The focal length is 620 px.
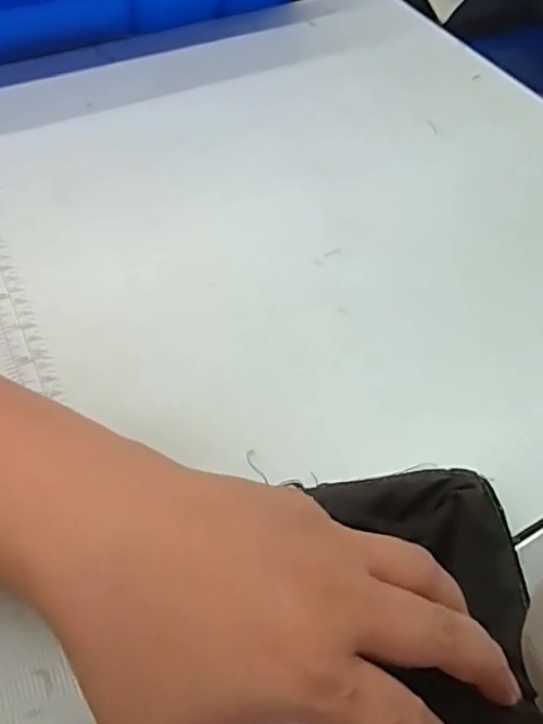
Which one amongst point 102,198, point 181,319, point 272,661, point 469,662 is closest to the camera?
point 272,661

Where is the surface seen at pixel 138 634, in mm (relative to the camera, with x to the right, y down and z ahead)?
(-39, 79, 192)

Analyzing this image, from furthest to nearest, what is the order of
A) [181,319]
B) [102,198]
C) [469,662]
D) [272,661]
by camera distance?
[181,319], [102,198], [469,662], [272,661]

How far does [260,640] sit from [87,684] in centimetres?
5.5

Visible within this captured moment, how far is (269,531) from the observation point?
211mm

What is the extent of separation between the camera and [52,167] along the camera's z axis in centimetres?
46.3

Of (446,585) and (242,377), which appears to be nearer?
(446,585)

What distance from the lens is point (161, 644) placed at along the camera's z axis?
191 millimetres

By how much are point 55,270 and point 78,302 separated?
0.032 m

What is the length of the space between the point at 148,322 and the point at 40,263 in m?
0.098

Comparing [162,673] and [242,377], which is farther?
[242,377]

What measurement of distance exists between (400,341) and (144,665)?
0.372 meters

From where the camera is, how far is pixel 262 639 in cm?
19.0

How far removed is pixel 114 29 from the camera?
52.6cm

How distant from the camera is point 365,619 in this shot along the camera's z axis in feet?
0.664

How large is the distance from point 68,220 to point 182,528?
0.349m

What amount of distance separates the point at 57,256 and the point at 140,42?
0.211m

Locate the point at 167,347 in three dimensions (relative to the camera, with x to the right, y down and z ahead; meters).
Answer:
(-0.090, -0.013, 0.541)

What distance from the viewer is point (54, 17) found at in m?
0.486

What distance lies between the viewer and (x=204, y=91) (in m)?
0.490

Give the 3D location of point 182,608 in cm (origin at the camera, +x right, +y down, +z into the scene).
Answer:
(-2.6, 7.2, 19.2)

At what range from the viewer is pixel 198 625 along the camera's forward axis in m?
0.191

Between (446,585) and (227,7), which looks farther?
(227,7)
